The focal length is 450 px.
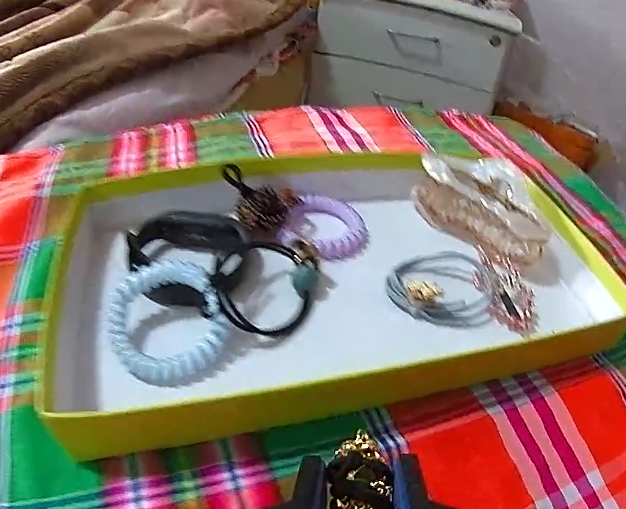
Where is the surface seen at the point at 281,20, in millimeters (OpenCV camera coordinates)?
(-62, -412, 714)

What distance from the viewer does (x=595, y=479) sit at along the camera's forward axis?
0.15 metres

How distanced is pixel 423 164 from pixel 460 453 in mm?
186

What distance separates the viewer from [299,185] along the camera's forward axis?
27.2cm

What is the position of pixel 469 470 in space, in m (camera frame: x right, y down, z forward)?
(0.061, 0.083, 0.155)

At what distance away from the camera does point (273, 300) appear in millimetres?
214

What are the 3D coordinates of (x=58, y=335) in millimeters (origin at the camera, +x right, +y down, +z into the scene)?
(-106, 28, 164)

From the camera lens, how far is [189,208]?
25.8 centimetres

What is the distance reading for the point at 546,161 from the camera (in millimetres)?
383

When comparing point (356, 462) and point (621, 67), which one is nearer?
point (356, 462)

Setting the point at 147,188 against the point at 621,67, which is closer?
the point at 147,188

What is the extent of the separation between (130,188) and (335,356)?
15.0 centimetres

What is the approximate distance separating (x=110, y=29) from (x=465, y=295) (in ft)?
2.00

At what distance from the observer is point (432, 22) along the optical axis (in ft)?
2.57

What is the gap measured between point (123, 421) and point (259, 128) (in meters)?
0.27

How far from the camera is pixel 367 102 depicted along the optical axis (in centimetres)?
92.3

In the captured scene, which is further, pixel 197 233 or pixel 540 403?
pixel 197 233

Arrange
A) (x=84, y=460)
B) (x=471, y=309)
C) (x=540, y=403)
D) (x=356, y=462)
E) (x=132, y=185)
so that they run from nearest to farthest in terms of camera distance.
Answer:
(x=356, y=462) → (x=84, y=460) → (x=540, y=403) → (x=471, y=309) → (x=132, y=185)

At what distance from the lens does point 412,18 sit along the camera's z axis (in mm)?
788

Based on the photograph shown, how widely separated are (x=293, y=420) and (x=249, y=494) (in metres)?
0.03

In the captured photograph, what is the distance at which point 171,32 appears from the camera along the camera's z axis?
1.975ft

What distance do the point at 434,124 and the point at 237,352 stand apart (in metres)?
0.30

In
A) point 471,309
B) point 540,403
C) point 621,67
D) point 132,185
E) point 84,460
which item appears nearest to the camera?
point 84,460
